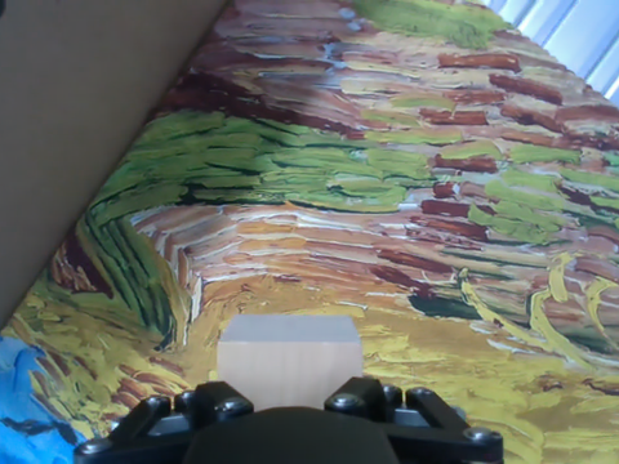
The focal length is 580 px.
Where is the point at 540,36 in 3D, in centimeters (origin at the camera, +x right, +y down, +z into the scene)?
(16.3, -13.8, 41.5)

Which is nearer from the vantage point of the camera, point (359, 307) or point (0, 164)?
point (0, 164)

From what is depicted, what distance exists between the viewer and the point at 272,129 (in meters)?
0.423

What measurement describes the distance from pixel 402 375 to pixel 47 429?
0.907 ft

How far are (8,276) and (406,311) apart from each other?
0.290 m

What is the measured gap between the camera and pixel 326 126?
0.423 meters

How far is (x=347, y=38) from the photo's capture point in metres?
0.415

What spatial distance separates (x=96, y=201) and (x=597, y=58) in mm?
374

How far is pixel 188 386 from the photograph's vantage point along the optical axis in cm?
44.6

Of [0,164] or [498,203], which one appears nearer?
[0,164]

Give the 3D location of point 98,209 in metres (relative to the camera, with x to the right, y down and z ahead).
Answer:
(-0.155, -0.017, 0.426)

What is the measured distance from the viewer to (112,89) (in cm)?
38.2

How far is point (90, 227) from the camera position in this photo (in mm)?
427

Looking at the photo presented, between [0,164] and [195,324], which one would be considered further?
[195,324]

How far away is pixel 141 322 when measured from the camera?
1.448 ft

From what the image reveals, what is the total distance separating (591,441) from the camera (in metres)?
0.453

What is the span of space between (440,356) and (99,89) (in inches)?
12.08

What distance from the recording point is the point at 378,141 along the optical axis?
424mm

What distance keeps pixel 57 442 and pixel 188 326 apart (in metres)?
0.138

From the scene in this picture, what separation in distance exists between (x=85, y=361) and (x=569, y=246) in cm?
37.1

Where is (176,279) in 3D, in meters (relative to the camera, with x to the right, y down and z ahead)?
(-0.100, 0.035, 0.437)
